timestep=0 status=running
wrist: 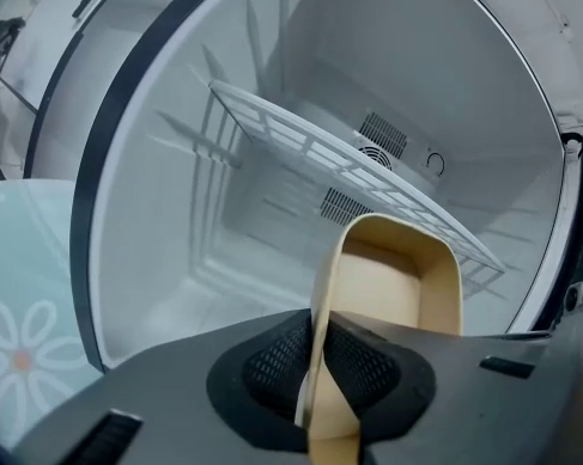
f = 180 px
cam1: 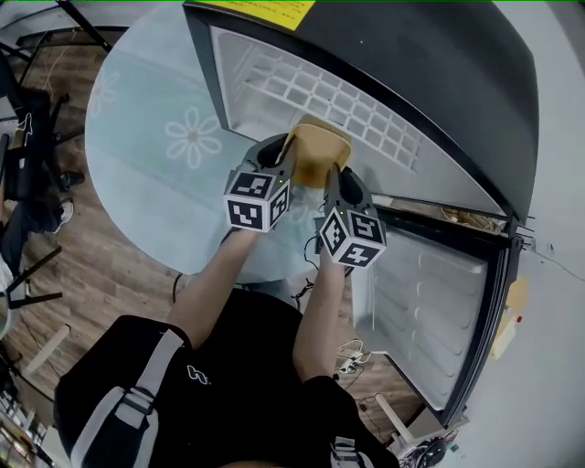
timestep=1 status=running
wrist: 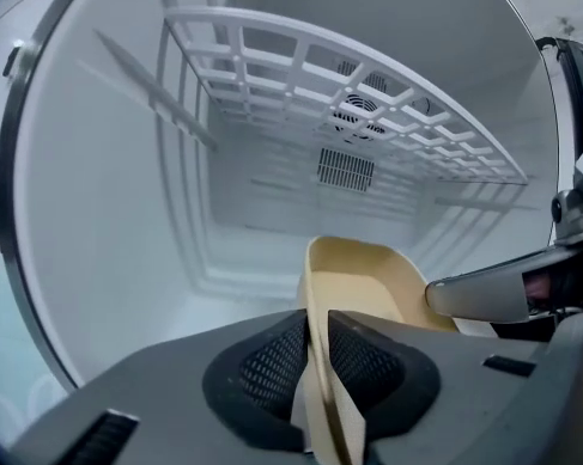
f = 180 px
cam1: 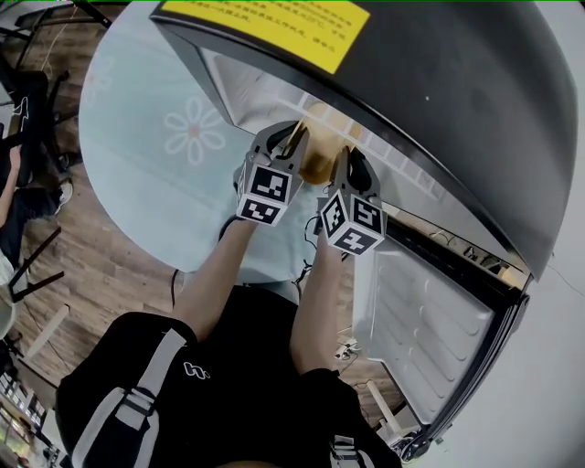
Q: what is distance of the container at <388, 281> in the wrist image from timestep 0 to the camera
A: 13.7 centimetres
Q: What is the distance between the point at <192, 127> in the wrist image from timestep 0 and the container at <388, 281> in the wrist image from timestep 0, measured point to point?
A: 18.5 centimetres
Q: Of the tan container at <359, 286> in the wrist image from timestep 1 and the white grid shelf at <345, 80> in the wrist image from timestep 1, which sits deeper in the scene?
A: the tan container
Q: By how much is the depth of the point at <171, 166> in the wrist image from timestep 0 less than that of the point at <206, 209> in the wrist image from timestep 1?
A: 10.4 centimetres
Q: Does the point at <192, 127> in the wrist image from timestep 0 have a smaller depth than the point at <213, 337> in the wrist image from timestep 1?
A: no
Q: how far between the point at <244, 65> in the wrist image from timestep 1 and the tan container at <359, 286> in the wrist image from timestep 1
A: 19.7 centimetres
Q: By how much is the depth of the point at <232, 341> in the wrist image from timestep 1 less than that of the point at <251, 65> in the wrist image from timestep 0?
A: 3.9 centimetres
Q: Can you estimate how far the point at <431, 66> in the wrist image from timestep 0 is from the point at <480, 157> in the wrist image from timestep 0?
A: 19.4 centimetres
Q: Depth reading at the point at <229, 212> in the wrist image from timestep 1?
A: 23.1 centimetres
